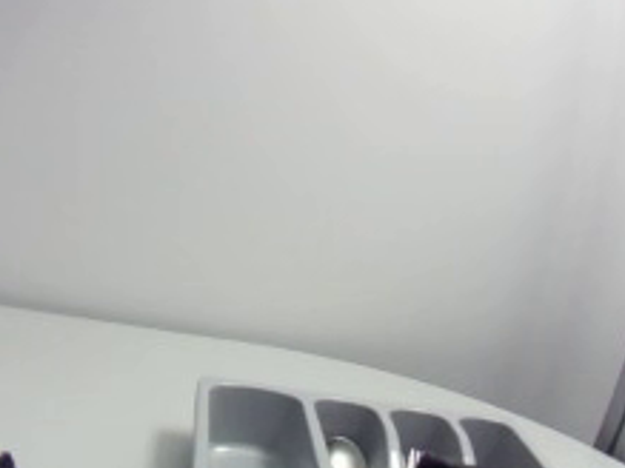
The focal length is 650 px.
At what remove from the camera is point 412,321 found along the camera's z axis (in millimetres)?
863

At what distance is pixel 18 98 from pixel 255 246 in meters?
0.34

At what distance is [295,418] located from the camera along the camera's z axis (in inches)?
19.79

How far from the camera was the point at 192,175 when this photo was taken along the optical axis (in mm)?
772

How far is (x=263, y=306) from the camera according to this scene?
819mm

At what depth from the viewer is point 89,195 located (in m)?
0.75

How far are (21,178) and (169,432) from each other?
39.6 cm

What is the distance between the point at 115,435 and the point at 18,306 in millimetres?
347

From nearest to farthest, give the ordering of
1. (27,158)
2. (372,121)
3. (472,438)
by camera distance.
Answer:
(472,438) < (27,158) < (372,121)

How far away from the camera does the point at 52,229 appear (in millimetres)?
750

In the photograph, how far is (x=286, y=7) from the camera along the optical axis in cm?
75.7

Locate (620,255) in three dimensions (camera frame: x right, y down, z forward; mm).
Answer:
(471, 21, 912)

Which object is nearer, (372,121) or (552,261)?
(372,121)

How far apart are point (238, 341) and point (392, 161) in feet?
0.99

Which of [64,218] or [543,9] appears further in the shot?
[543,9]

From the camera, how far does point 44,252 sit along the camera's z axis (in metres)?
0.75

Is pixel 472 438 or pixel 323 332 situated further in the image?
pixel 323 332

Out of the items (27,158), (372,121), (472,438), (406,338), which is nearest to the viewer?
(472,438)

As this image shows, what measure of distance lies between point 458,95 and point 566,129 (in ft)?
0.57

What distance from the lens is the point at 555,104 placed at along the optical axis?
2.777 feet

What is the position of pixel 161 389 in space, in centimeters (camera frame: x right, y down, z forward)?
(-14.4, 14.9, 59.9)

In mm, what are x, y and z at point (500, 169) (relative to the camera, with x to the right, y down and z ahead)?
(254, -89, 848)
